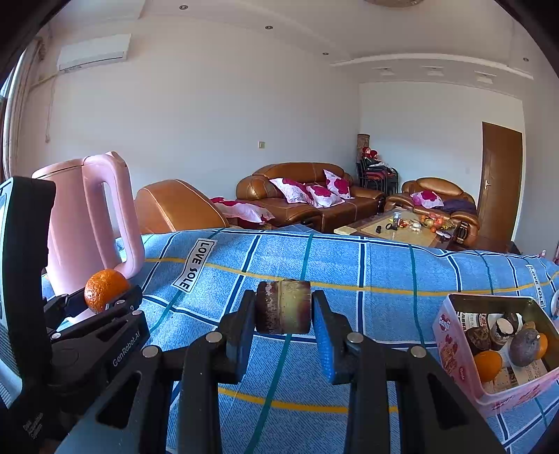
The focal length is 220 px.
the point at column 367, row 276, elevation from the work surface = 30 millimetres
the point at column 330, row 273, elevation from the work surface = 29 millimetres
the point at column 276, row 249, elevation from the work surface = 43 millimetres
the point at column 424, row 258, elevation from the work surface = 50 millimetres
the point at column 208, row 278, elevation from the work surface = 21 millimetres
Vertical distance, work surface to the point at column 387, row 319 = 0 millimetres
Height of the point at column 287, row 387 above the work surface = 0 millimetres
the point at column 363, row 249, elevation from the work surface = 51 millimetres
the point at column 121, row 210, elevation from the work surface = 132 millimetres
